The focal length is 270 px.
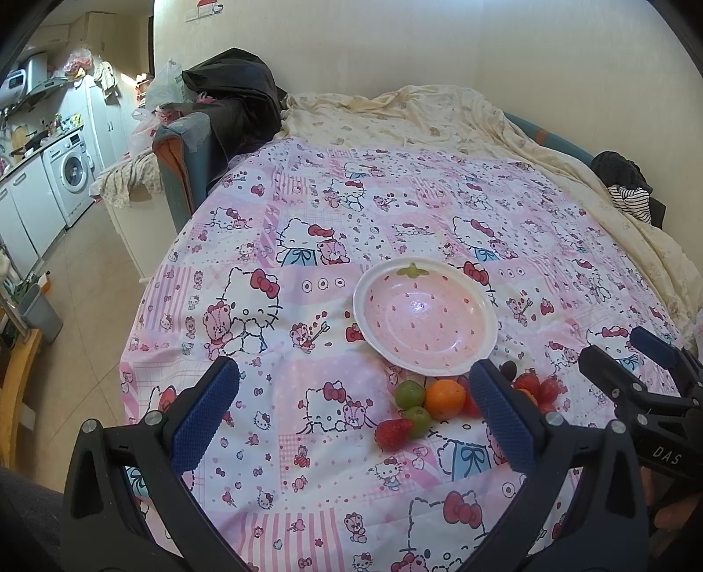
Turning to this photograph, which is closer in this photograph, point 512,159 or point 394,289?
point 394,289

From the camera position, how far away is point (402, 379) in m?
0.286

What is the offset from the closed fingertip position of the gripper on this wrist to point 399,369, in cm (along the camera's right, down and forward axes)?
(5.2, 6.3, 16.1)

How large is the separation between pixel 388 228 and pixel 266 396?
14.08 inches

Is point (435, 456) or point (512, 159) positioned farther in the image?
point (512, 159)

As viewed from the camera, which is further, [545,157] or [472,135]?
[472,135]

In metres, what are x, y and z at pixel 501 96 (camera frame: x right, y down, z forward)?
(0.896, -1.126, 1.166)

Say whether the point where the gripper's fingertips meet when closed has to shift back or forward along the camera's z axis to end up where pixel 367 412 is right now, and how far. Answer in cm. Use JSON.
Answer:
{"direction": "forward", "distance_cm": 11.9}

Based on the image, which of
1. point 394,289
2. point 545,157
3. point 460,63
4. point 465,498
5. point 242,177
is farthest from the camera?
point 460,63

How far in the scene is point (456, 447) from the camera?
21.0cm

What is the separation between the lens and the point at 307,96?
49.23 inches

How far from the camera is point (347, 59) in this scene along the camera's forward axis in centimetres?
115.7

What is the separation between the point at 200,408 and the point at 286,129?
1.052 metres

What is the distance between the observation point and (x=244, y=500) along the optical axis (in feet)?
0.520

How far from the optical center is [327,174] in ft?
2.067

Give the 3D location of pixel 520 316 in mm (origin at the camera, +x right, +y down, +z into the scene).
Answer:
(258, 52, 358)

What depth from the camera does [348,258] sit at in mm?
396

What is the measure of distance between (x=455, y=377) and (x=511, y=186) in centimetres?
70.1

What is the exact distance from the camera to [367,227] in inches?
18.64

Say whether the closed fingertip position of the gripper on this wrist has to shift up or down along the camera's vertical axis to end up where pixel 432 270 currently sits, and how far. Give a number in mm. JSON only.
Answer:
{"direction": "up", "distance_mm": 53}

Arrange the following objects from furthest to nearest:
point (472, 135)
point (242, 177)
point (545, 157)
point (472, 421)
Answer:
point (472, 135), point (545, 157), point (242, 177), point (472, 421)

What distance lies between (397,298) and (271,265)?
7.24 inches

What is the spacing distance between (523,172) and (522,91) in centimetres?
73.9

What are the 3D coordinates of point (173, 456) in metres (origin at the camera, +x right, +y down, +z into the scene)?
(-0.051, 0.049, 0.052)

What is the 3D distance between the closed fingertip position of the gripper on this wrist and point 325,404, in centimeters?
14.6

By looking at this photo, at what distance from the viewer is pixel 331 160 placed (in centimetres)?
72.7

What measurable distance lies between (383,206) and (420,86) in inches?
47.35
